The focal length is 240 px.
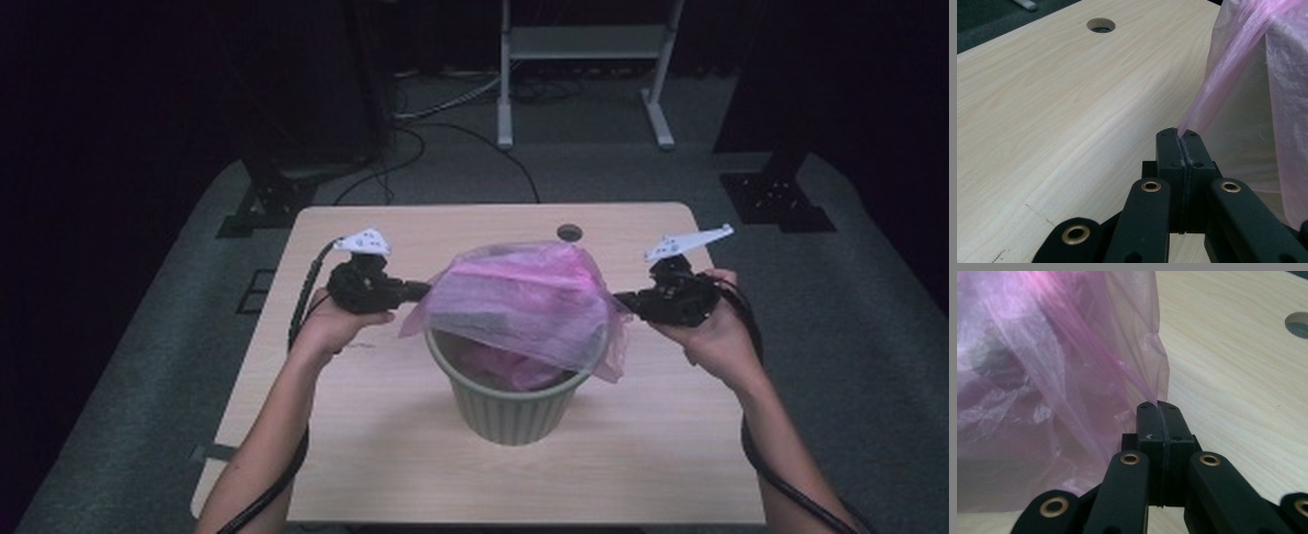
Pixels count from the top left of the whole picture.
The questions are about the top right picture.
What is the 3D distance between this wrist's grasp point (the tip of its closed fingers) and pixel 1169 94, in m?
0.232

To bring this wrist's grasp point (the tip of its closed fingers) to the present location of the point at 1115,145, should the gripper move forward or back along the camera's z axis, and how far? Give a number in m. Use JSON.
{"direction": "forward", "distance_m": 0.166}

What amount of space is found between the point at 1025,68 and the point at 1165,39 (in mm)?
228

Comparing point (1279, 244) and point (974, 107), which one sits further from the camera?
point (974, 107)

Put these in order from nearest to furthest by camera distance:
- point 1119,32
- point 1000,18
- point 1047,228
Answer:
point 1047,228 < point 1119,32 < point 1000,18

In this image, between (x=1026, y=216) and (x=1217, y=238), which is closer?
(x=1217, y=238)

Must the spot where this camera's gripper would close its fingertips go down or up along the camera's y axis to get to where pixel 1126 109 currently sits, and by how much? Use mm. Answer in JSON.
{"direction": "up", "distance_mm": 37}

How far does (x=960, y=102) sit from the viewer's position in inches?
11.88

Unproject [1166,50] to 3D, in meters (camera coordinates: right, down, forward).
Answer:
(0.058, -0.135, 0.394)

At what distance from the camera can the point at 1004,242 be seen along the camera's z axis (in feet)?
0.698

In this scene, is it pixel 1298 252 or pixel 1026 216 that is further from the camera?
pixel 1026 216

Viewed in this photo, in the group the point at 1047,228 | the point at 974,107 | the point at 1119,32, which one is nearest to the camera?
the point at 1047,228

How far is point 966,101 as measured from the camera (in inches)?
11.93

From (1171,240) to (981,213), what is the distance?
0.174m

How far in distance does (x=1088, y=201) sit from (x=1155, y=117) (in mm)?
132

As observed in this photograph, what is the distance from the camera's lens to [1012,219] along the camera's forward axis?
0.224 m

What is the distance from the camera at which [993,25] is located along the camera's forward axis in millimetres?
1553

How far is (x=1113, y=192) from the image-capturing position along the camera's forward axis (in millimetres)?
244

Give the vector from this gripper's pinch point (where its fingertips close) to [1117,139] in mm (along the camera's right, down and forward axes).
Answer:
(-37, 2, 171)

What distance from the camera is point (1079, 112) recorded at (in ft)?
0.998

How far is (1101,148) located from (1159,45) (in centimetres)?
22.4

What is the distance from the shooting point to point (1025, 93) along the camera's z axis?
316 millimetres

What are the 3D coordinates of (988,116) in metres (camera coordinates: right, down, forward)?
(-0.166, -0.017, 0.292)

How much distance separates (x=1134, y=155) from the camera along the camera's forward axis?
272mm

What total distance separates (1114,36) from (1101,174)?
0.840ft

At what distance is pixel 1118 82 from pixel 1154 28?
163 mm

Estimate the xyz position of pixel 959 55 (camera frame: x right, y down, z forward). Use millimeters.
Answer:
(-239, -106, 352)
